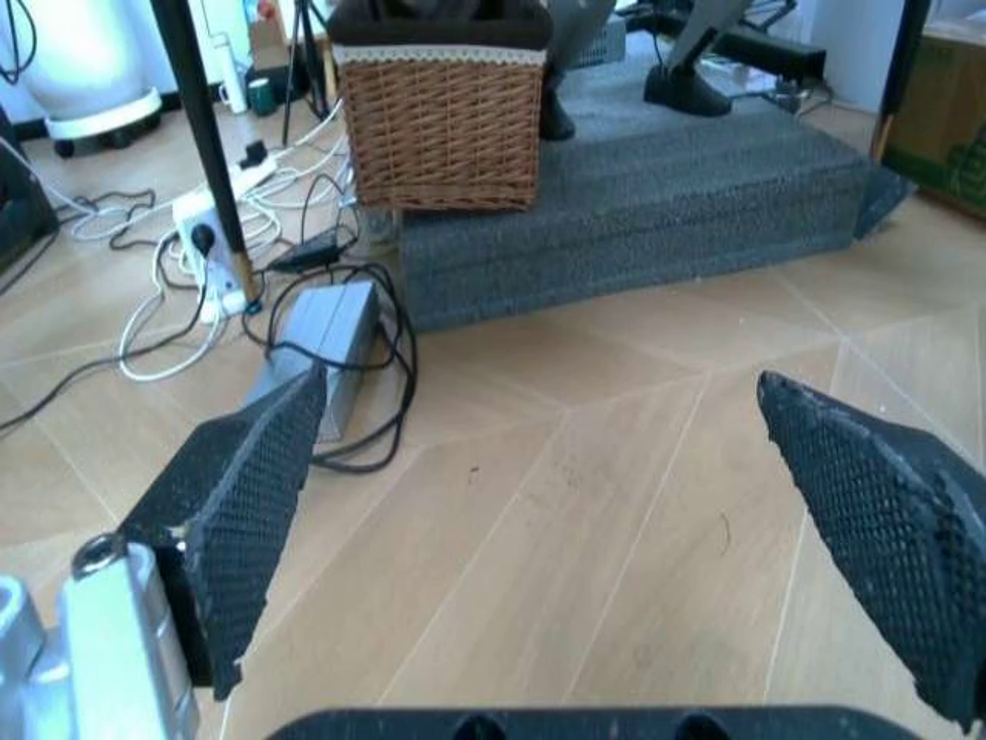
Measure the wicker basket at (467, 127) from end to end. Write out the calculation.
True size ≈ 29.1 cm
Endpoints: (347, 127), (538, 127)
Size in pixels = 538 - 347 = 191 px
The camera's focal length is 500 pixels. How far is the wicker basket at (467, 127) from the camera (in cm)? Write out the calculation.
Distance from the camera = focal length × true size / size in pixels = 500 × 29.1 / 191 = 76.2 cm
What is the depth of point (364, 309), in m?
0.81
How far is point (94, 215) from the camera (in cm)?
141.9
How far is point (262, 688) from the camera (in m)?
0.48
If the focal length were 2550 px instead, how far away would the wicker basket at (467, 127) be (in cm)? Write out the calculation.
Distance from the camera = focal length × true size / size in pixels = 2550 × 29.1 / 191 = 388.5 cm
